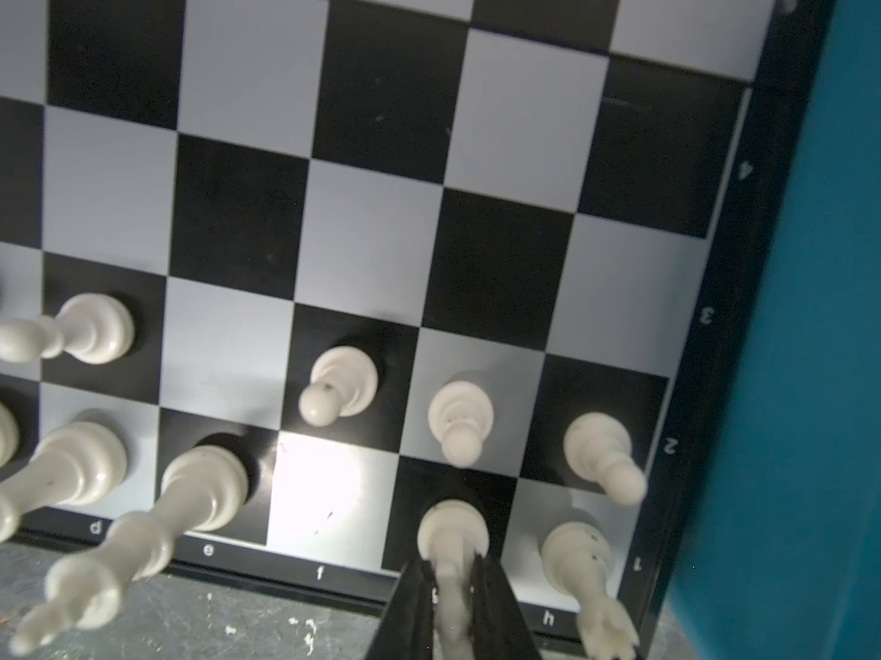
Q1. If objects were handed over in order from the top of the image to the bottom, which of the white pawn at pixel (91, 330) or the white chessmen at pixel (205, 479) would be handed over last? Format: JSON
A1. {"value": "the white chessmen"}

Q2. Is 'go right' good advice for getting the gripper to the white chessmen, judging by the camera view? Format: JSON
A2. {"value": "no"}

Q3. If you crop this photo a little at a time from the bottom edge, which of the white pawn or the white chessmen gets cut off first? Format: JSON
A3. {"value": "the white chessmen"}

